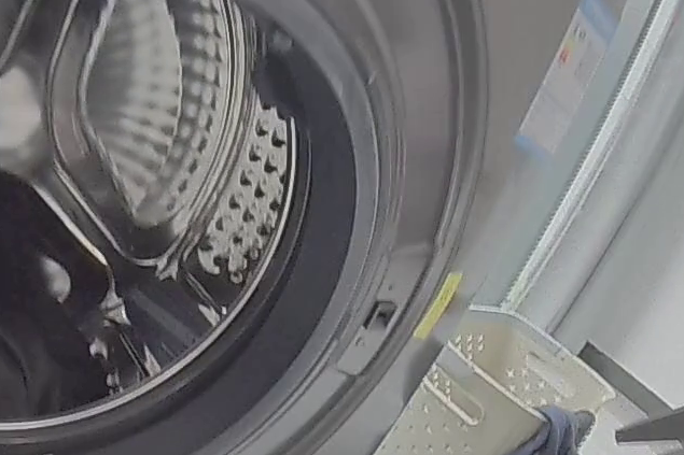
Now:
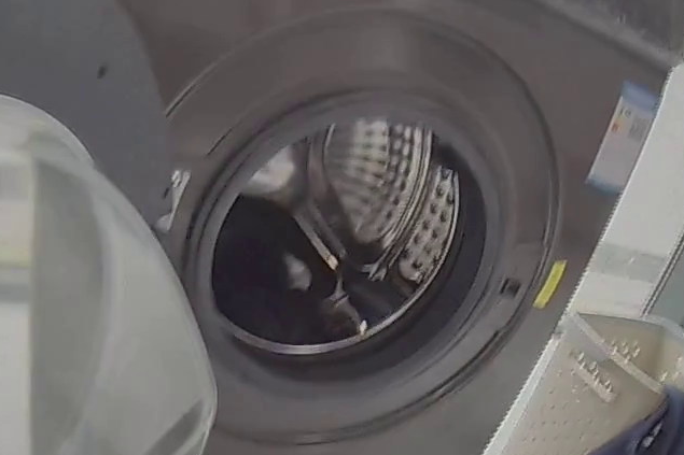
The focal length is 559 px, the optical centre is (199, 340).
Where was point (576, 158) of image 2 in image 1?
[508, 99]
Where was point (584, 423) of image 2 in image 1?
[438, 452]
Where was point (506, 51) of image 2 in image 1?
out of view
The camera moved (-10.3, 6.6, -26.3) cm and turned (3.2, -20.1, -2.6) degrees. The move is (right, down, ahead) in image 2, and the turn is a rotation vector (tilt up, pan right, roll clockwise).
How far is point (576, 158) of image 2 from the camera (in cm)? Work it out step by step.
In image 1: (508, 99)
Lens distortion: too large to triangulate
Depth by eye ~ 47.2 cm
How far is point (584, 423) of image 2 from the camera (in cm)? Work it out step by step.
In image 1: (438, 452)
Lens distortion: too large to triangulate
Depth by eye ~ 81.7 cm
